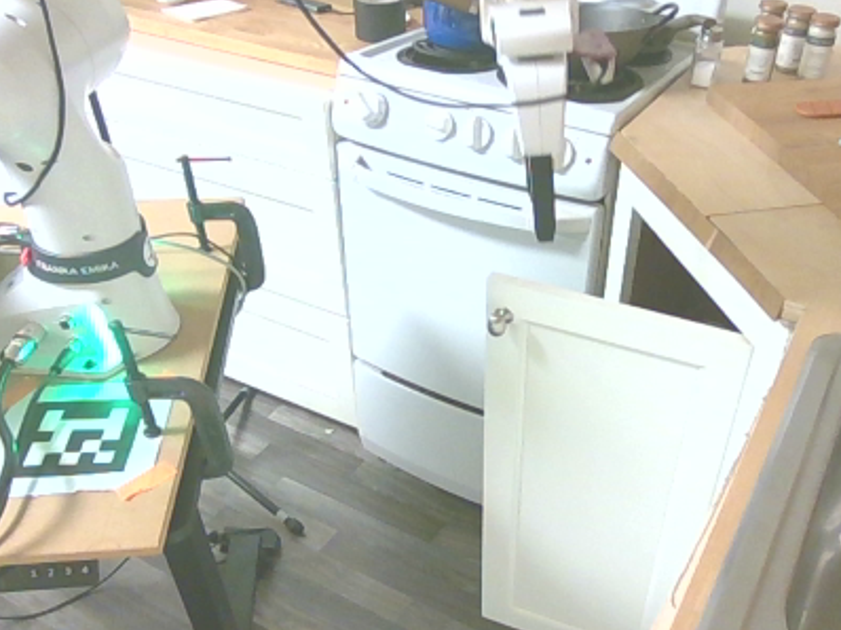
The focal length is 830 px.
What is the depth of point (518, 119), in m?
0.689
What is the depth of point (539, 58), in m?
0.682
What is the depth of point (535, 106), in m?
0.684
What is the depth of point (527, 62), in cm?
67.9
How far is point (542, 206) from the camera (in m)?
0.779
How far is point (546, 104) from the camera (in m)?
0.684
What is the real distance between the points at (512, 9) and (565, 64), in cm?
6.8
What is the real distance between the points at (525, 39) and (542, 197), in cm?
15.2
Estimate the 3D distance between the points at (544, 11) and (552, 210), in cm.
17.6
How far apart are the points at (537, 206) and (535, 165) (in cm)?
4.2
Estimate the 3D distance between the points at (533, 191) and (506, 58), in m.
0.129
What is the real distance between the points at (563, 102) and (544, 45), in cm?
4.7
